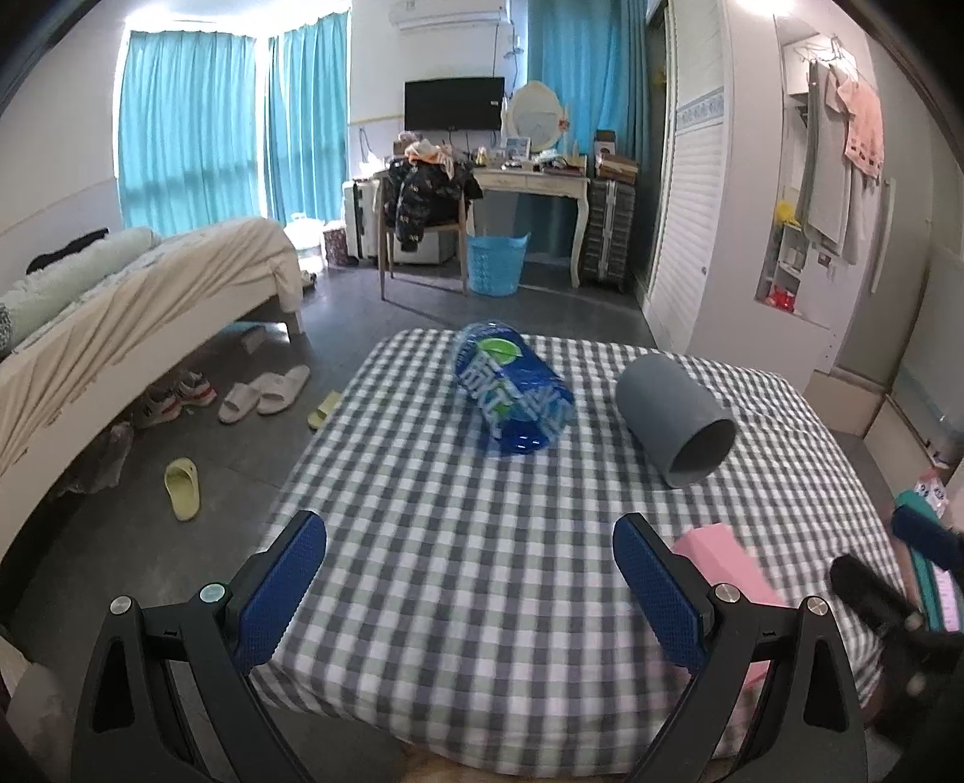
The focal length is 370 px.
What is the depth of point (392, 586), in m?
0.198
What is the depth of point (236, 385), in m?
1.185
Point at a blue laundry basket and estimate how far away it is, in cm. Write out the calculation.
Pixel: (493, 256)
Endpoints: (467, 265), (522, 265)
Span in the image = 522 − 467 = 55 px
Physical span ≈ 30.1 cm
Depth = focal length × physical span ÷ span in the image = 370 × 30.1 ÷ 55 = 202.5 cm
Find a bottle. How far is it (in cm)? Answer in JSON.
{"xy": [523, 400], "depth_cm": 25.5}
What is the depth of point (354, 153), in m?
2.406
